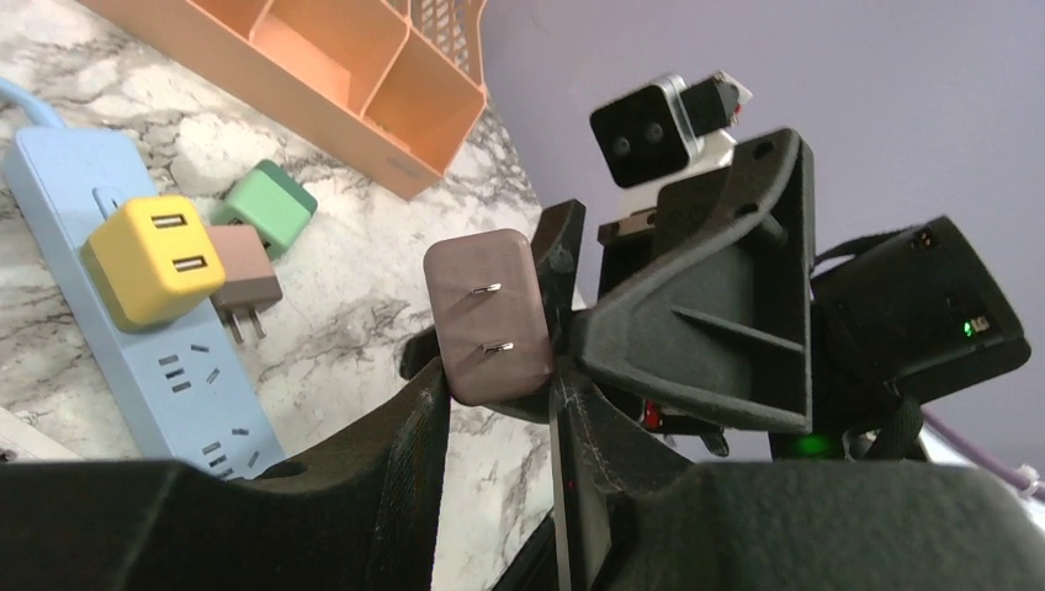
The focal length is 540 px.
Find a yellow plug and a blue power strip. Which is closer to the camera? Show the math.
Yellow plug: pixel (147, 253), depth ≈ 19.3 cm
Blue power strip: pixel (74, 169), depth ≈ 22.3 cm
Compare the depths: 19.3 < 22.3
Closer: yellow plug
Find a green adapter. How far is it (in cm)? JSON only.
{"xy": [270, 203], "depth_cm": 30.1}
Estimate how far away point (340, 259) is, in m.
0.364
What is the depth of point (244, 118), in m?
0.340
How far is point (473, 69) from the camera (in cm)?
45.4
